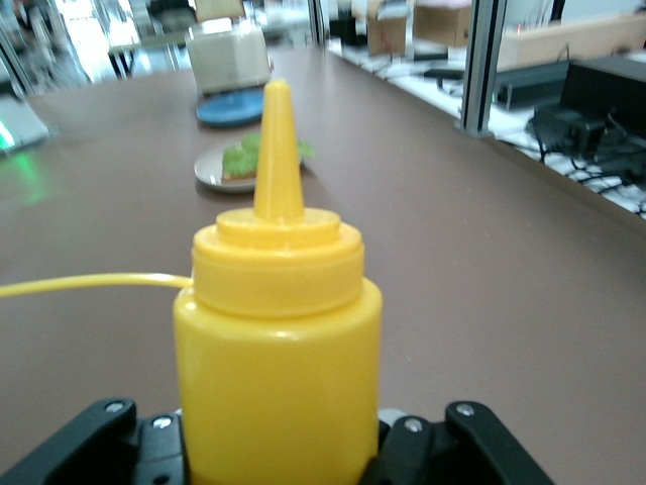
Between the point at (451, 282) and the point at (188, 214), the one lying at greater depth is the point at (188, 214).
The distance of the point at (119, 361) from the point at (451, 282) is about 35.6 cm.
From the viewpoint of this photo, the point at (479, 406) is 10.9 cm away.
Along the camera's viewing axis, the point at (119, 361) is 38.8 cm out.
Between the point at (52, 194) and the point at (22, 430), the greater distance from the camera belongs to the point at (52, 194).
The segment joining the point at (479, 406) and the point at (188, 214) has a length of 57.4 cm.
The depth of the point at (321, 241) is 8.9 cm.
